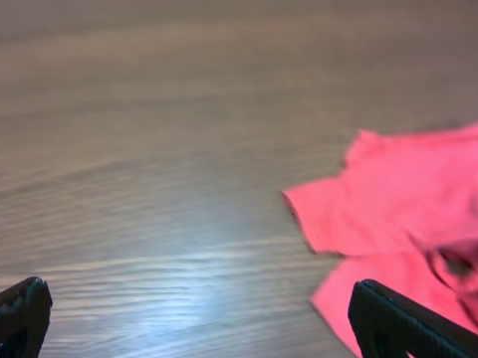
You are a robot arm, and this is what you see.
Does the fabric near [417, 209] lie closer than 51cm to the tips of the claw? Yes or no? Yes.
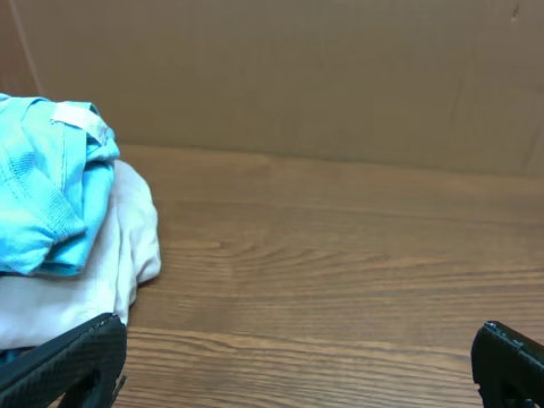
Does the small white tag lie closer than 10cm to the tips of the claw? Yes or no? No.
